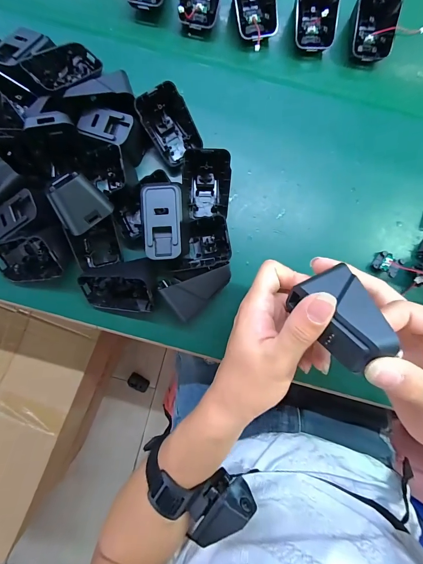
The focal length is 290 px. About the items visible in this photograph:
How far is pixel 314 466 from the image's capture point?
0.358 m

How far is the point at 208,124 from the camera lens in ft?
0.977

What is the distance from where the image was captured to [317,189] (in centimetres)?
31.2

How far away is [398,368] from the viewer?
176 mm

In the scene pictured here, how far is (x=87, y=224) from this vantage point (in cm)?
24.0

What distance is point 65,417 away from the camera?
602 mm

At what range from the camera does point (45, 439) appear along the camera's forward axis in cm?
60.1

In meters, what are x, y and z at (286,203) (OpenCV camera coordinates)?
(0.078, -0.084, 0.305)

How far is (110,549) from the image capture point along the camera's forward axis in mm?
291

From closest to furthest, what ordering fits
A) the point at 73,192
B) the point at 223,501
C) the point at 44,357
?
the point at 73,192
the point at 223,501
the point at 44,357

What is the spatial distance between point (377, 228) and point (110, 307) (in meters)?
0.284

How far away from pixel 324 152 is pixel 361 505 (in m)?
0.367

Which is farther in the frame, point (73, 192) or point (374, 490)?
point (374, 490)

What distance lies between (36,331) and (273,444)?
0.498 m

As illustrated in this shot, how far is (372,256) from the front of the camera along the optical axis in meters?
0.308

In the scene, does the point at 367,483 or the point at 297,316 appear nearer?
the point at 297,316

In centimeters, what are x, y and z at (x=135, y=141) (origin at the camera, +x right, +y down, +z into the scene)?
(-7.3, -13.5, 26.8)

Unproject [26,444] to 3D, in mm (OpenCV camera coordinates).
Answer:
(-373, 324, 599)

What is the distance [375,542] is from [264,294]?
0.817ft

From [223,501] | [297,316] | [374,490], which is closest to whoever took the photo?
[297,316]

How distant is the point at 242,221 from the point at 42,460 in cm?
62.5

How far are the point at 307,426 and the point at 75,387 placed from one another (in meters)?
0.453
